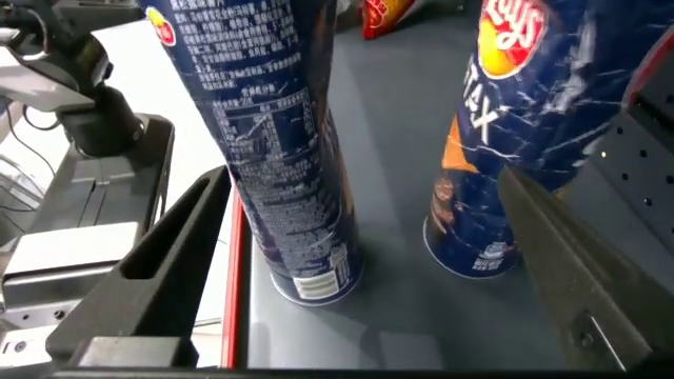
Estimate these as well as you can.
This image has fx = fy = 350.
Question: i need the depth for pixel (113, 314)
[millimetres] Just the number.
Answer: 71

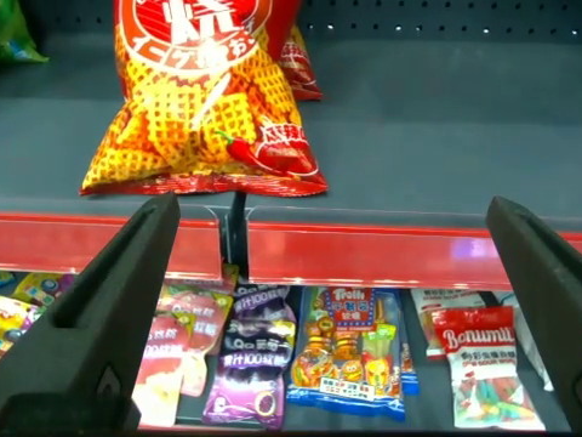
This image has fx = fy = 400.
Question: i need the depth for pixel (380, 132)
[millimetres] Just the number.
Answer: 321

